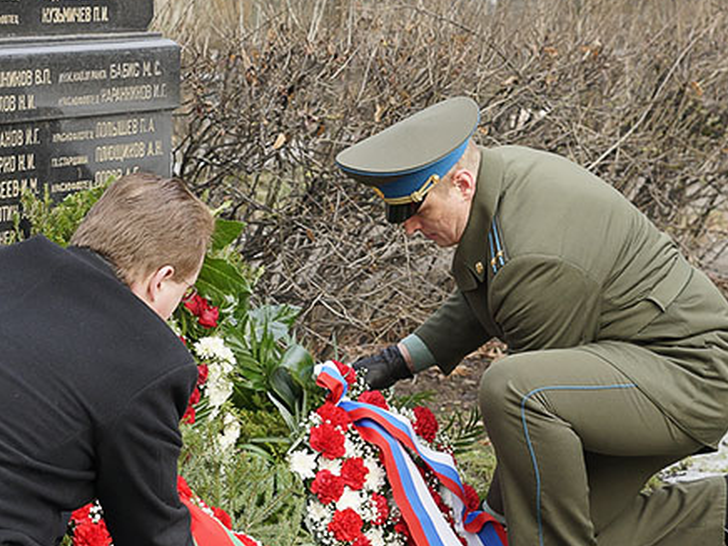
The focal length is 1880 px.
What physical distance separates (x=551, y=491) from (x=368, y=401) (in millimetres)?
606

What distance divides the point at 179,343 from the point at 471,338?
1.87 meters

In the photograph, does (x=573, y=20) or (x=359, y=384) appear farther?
(x=573, y=20)

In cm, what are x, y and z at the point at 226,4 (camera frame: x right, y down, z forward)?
(-59, -115, 805)

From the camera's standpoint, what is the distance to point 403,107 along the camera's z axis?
7.32m

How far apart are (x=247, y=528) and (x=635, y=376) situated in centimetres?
112

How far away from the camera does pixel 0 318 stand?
11.7ft

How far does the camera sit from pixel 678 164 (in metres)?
8.92

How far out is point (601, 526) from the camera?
208 inches

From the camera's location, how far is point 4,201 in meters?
4.96

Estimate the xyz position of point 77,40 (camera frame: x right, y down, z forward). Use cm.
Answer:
(-80, -65, 526)

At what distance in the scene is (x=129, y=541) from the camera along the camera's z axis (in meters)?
3.69

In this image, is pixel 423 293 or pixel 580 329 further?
pixel 423 293

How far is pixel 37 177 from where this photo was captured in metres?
5.06

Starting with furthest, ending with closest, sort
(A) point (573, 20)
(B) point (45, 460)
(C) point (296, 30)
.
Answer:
(A) point (573, 20), (C) point (296, 30), (B) point (45, 460)

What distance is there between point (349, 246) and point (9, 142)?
8.33 ft

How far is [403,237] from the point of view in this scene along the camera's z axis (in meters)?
7.48

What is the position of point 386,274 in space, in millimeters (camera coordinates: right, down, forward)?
(91, 7, 7587)

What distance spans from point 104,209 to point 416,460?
5.65 ft

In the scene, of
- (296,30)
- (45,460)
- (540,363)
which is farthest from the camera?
(296,30)

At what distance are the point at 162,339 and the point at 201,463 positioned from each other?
124cm

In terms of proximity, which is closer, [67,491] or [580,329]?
[67,491]

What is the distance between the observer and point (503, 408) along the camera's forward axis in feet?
16.2
